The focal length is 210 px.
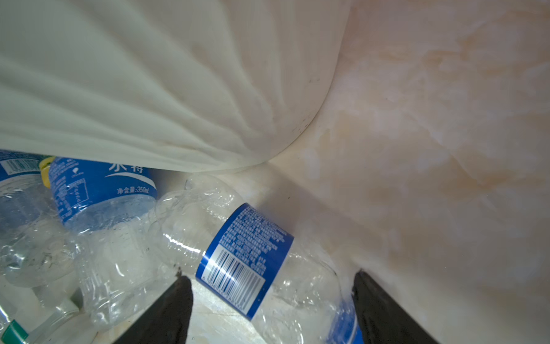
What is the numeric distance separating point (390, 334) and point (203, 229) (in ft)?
0.335

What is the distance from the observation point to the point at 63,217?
0.142 meters

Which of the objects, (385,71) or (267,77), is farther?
(385,71)

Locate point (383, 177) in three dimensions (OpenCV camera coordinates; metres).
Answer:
(0.084, 0.004, 0.161)

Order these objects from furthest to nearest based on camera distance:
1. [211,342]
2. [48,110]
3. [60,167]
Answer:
[211,342], [60,167], [48,110]

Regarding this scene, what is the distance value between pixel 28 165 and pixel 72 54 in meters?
0.239

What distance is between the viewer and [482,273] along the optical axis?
142mm

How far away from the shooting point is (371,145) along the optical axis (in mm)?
165

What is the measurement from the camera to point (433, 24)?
0.168 meters

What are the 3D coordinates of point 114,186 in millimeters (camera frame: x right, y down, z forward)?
(-116, 10, 148)

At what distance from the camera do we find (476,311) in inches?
5.51

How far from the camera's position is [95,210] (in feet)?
0.462

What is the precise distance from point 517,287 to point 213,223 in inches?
7.82

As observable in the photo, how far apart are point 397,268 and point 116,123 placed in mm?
181

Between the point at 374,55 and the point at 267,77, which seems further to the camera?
the point at 374,55

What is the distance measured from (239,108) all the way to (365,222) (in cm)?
12.9

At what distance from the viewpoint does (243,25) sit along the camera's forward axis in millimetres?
49

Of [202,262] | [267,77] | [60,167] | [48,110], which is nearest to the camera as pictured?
[48,110]

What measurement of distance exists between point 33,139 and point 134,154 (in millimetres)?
31

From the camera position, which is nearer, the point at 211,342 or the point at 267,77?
the point at 267,77

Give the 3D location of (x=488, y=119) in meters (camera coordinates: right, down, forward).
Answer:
(0.155, -0.036, 0.152)

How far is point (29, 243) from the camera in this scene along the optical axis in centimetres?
15.5

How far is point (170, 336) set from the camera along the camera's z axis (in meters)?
0.078
